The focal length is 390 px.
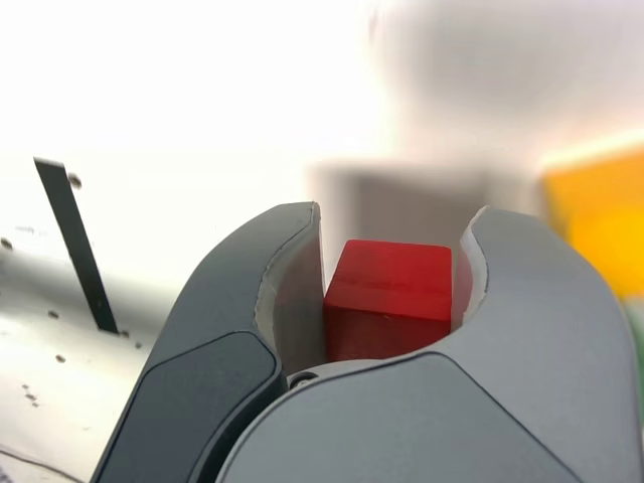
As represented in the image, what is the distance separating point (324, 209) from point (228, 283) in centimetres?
11.7

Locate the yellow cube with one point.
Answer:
(599,226)

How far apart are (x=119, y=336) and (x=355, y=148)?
25.1cm

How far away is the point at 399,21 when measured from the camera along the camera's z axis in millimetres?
144

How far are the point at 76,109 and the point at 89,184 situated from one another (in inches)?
1.78

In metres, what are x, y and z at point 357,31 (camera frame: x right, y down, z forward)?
(0.015, -0.080, 0.149)

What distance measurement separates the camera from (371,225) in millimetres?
198

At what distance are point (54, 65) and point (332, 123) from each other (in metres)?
0.14

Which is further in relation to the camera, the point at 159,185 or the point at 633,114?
the point at 159,185

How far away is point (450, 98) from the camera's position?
0.15 meters

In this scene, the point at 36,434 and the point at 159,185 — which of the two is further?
the point at 36,434

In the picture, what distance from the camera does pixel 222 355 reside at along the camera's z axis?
71 mm

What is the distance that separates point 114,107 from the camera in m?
0.19

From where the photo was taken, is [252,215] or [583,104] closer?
[583,104]

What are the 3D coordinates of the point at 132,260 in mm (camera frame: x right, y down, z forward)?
(-122, 12, 255)

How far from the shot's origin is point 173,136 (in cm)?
19.5

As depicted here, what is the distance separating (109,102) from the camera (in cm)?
19.2

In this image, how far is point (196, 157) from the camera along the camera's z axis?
0.651 feet
